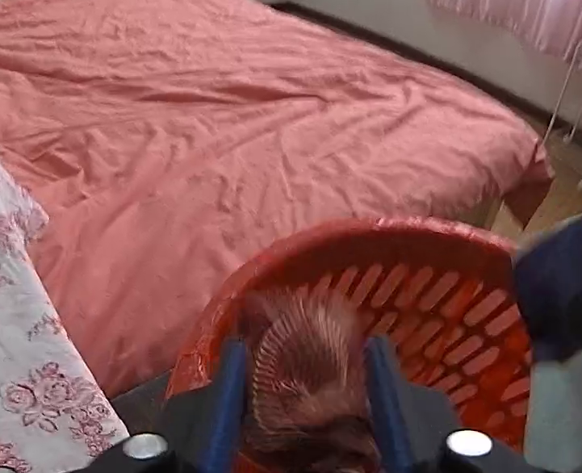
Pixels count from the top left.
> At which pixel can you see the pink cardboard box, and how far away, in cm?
Not visible
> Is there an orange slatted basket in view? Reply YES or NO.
YES
